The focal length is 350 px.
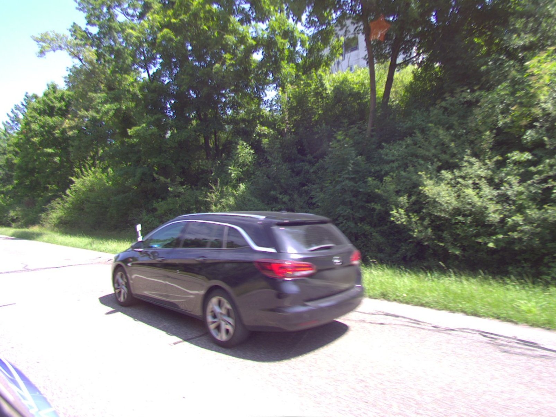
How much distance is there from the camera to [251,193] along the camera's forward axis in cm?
1475

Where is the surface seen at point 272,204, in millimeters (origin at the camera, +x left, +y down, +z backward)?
(201, -159, -14625)

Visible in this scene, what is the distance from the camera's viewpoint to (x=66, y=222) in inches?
1180

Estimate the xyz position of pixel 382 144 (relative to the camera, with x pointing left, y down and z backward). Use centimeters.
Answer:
(-368, -217, -1197)

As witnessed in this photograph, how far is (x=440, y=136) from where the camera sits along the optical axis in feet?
28.7

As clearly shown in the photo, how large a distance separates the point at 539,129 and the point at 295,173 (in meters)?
9.32

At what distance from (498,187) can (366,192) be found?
3208 mm

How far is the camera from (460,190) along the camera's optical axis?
7.50 metres

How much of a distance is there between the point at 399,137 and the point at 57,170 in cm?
4090

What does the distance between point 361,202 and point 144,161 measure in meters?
14.6

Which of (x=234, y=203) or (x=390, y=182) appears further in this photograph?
(x=234, y=203)

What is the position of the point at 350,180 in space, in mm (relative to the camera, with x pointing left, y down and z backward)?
(-2262, -863, -10715)

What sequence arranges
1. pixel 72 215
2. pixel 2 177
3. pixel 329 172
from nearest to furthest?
pixel 329 172 → pixel 72 215 → pixel 2 177

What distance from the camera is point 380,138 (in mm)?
12049

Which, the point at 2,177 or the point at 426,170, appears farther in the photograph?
the point at 2,177

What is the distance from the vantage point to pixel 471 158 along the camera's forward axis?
26.6ft

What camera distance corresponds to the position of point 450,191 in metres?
7.65

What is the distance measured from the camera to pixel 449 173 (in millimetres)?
9073

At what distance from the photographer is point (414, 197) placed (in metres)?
8.15

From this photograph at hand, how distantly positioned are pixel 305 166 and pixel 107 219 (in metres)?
17.1

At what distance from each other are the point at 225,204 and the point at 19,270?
308 inches

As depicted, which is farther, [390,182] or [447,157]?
[390,182]

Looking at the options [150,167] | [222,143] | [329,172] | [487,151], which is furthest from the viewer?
[222,143]
